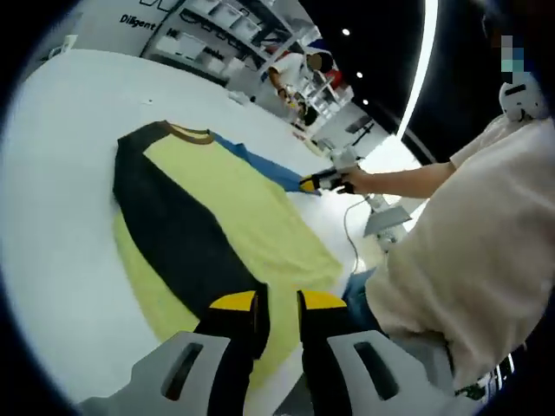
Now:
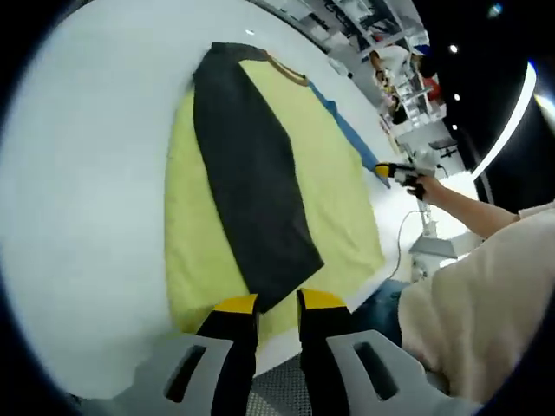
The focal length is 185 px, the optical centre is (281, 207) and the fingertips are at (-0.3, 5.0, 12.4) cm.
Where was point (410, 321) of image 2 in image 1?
[382, 307]
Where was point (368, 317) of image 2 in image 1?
[348, 313]
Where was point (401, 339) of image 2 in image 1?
[378, 323]
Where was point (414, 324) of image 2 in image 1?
[386, 308]
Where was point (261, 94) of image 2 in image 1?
[174, 181]
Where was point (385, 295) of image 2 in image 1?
[354, 292]
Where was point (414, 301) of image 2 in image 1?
[379, 287]
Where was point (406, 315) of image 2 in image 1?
[376, 304]
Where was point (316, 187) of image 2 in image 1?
[250, 242]
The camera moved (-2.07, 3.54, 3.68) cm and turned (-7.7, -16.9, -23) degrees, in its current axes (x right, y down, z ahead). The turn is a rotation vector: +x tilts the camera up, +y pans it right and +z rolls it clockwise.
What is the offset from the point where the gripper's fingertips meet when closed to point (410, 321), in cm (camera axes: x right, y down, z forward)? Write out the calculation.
In image 1: (382, 307)
Lens distortion: too large to triangulate
Depth by eye ≈ 15.8 cm
Right of the camera ≈ 16.6 cm
Down from the camera ≈ 14.7 cm
From the fingertips = (right, down, depth) − fingertips = (16.6, 14.7, 15.8) − (-0.3, 5.0, 12.4) = (16.9, 9.7, 3.4) cm
Between the fingers? no
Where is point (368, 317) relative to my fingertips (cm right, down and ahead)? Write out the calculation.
In image 1: (348, 313)
Lens distortion: too large to triangulate
Depth by eye ≈ 21.5 cm
Right of the camera ≈ 13.0 cm
Down from the camera ≈ 16.3 cm
From the fingertips = (right, down, depth) − fingertips = (13.0, 16.3, 21.5) − (-0.3, 5.0, 12.4) = (13.3, 11.3, 9.1) cm
Between the fingers? no
